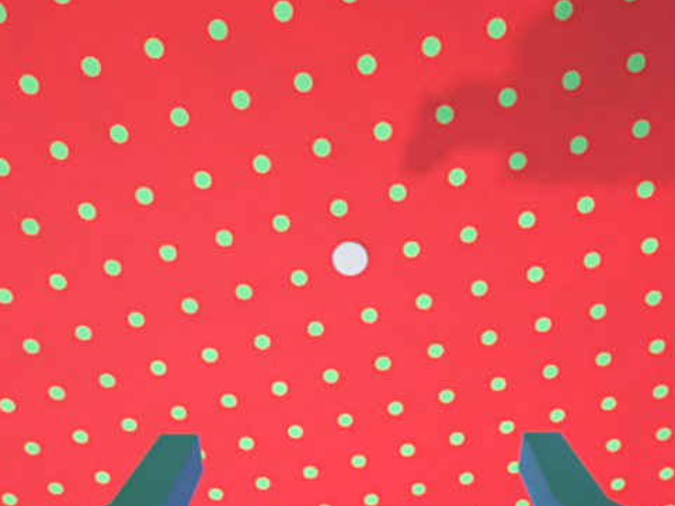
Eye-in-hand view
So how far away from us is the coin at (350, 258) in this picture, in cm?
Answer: About 27.3cm from the camera.
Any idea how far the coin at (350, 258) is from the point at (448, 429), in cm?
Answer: That's roughly 13.0cm.
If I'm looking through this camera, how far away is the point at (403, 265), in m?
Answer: The point at (403, 265) sits about 0.275m away.
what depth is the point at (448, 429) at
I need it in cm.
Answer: 30.3cm or so.
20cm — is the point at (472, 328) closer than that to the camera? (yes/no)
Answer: No.
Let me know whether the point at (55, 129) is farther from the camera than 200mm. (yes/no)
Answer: Yes.
